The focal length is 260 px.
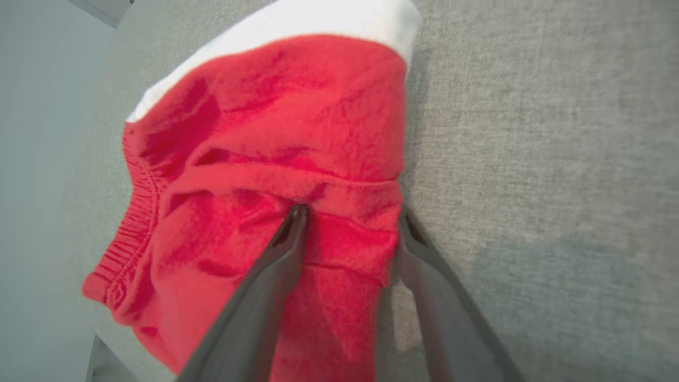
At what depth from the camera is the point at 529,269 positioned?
0.079 meters

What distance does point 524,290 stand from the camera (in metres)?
0.079

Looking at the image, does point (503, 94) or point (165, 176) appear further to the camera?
point (165, 176)

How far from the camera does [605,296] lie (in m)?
0.070

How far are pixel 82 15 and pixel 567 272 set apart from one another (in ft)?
3.543

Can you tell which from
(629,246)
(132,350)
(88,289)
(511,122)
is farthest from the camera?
(132,350)

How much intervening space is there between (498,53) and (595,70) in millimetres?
31

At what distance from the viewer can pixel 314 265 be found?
0.332 feet

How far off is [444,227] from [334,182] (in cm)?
4.3

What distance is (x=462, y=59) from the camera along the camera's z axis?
0.346ft

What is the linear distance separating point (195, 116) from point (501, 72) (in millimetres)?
130

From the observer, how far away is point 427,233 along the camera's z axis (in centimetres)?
9.7

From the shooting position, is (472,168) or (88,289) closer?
(472,168)

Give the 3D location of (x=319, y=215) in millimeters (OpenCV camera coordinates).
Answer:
(-8, 10, 107)

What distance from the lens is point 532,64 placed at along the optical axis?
9.0 centimetres

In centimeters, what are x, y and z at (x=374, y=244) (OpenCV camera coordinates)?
(1.4, 2.1, 9.9)

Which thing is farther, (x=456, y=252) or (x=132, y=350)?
(x=132, y=350)

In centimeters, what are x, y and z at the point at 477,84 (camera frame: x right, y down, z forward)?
(5.4, -4.1, 10.0)

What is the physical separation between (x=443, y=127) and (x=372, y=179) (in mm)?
37

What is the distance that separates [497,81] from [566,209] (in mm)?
51

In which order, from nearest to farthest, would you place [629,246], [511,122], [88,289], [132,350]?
[629,246] < [511,122] < [88,289] < [132,350]

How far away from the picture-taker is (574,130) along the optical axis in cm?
8.0

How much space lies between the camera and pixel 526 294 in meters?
0.079
